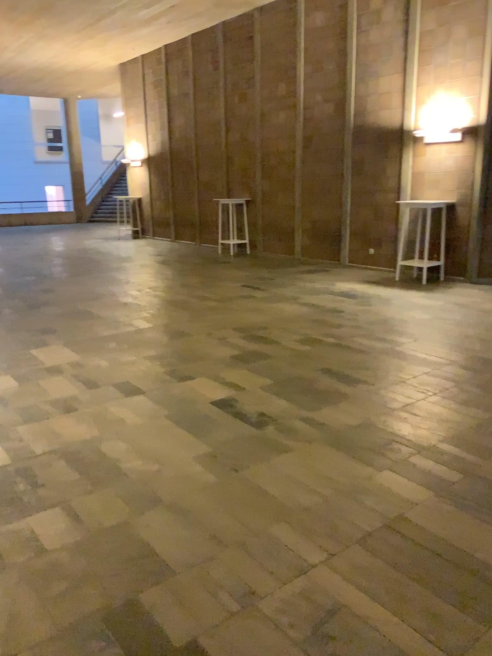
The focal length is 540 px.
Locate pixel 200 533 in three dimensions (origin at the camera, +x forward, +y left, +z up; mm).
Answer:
(2385, 197, -930)

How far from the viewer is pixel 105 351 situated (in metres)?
4.84

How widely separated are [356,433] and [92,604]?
72.9 inches

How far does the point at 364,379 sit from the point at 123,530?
235cm

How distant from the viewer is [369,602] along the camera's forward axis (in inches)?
78.3

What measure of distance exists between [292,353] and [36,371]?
213 centimetres

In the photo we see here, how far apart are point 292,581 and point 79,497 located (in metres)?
1.15

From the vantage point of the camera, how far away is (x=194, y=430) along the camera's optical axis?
11.1 ft

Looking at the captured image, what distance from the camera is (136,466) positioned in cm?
294

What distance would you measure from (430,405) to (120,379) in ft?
7.51

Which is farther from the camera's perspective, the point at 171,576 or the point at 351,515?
the point at 351,515

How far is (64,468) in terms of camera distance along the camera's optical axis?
2926 mm

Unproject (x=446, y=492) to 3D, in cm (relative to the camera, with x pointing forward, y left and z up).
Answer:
(268, -99, -84)

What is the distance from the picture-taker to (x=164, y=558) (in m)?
2.22

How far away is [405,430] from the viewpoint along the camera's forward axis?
3.35 m

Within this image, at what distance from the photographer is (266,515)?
2.51 metres

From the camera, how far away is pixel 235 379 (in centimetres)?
420

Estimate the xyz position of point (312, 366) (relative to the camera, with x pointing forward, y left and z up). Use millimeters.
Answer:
(4461, -555, -374)

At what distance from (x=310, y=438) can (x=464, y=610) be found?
1408 millimetres
